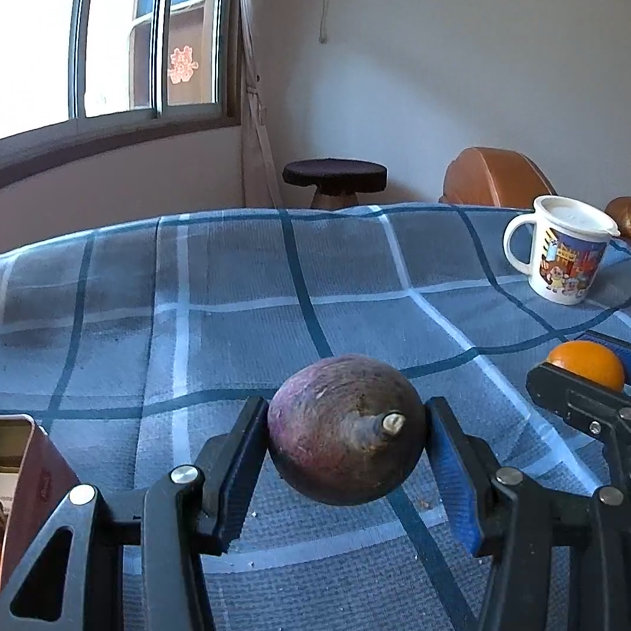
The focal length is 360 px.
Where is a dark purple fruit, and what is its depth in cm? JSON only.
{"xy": [347, 419], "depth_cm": 9.3}
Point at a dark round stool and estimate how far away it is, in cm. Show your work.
Location: (338, 179)
Edge pixels: (290, 184), (386, 184)
Size in the image = 386 − 290 = 96 px
True size ≈ 54.9 cm
Distance = focal length × true size / size in the image = 360 × 54.9 / 96 = 205.9 cm
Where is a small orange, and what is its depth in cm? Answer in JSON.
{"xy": [591, 360], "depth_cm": 12.1}
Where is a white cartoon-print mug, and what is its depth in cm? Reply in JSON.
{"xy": [574, 232], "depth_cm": 29.5}
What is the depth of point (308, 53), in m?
2.029
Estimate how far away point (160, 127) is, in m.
1.388
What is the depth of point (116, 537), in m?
0.060
